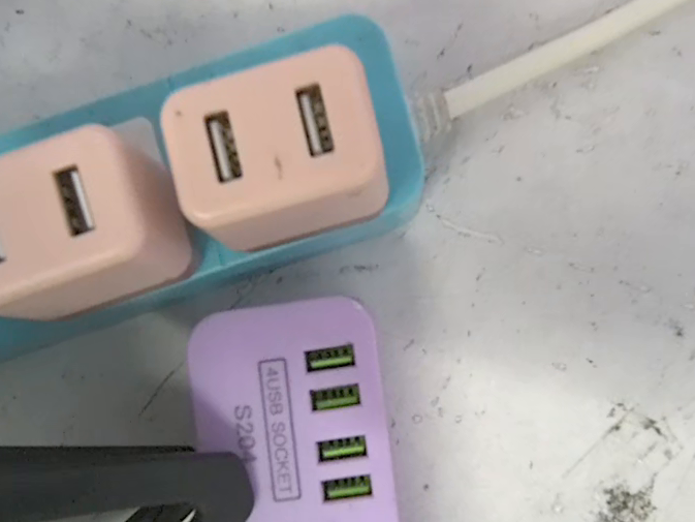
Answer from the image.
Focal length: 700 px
Estimate how far the spot at column 86, row 483 lies from the spot at column 322, row 73 in the physical scene. Roughly is fine.
9 centimetres
Estimate how far the spot at column 380, row 189 lies from the spot at column 294, row 337 in the physical scene. Roughly is fine.
5 centimetres
Estimate how far the spot at column 118, row 285 lies from the spot at column 629, row 21 in the physical scene. Roughly is fine.
16 centimetres
Distance from camera to the spot at column 629, row 21 minus distance to the spot at column 380, row 189: what is it? Roughly is fine.
6 centimetres
What's the camera depth reading for the spot at column 686, row 212? Roughly is fine.
21 centimetres
From where the camera is, is the spot at column 86, row 483 the more distant one compared to the spot at column 294, row 337?
no
